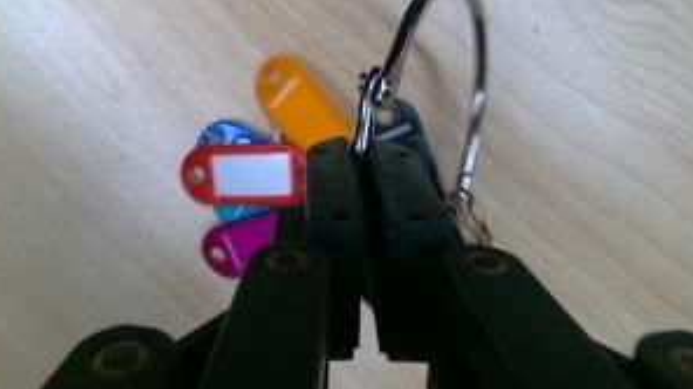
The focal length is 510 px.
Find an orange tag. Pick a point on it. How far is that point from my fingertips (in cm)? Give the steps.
Where the fingertips would meet: pixel (355, 193), depth ≈ 11.2 cm
Orange tag: pixel (296, 104), depth ≈ 17.3 cm
Forward = object depth − fingertip depth = 17.3 − 11.2 = 6.1 cm
Right of the fingertips ≈ -1.5 cm
Down from the fingertips ≈ -2.7 cm
Straight-line distance = √(forward² + right² + down²) = √(6.1² + (-1.5)² + (-2.7)²) = 6.8 cm
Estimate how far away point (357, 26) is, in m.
0.176
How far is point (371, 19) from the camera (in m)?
0.175
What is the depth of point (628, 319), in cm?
20.4
